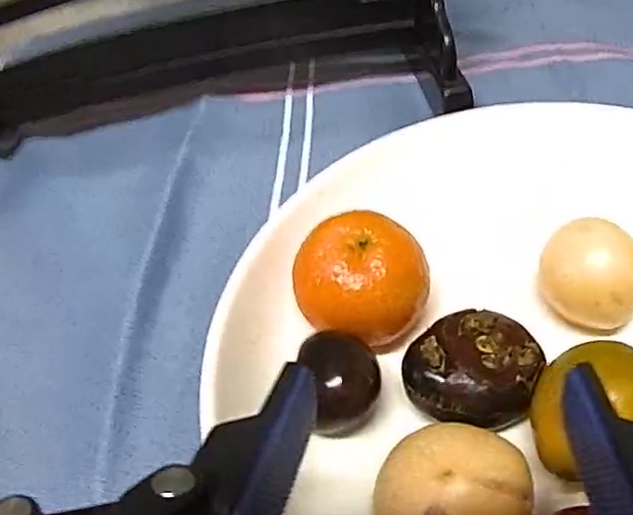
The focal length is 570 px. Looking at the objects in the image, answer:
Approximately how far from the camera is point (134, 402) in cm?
20.3

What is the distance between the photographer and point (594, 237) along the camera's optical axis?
17.2 cm

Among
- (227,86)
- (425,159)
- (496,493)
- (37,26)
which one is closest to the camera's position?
(496,493)

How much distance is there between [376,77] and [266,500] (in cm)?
30.9

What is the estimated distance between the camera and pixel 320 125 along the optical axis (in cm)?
32.1

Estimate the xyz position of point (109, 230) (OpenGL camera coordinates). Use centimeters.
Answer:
(-10.6, 1.3, -27.7)

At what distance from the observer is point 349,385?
16.3cm

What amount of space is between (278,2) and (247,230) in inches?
5.71

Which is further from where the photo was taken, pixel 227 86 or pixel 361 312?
pixel 227 86

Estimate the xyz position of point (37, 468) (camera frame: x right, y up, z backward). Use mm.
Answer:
(-108, -79, -187)

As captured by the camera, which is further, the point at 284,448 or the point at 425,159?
the point at 425,159

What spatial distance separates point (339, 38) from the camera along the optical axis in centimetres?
32.3

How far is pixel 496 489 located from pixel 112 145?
301mm

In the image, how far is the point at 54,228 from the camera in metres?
0.288

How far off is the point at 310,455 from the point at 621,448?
0.108m

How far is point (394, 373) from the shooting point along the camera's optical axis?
19.1 centimetres

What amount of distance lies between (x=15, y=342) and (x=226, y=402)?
132 mm

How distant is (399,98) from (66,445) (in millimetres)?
259

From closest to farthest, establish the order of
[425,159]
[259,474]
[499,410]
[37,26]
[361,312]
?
[259,474]
[499,410]
[361,312]
[425,159]
[37,26]

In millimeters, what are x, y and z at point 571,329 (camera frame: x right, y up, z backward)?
(88, -26, -185)

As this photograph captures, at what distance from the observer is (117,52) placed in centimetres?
32.7

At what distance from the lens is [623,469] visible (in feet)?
0.251
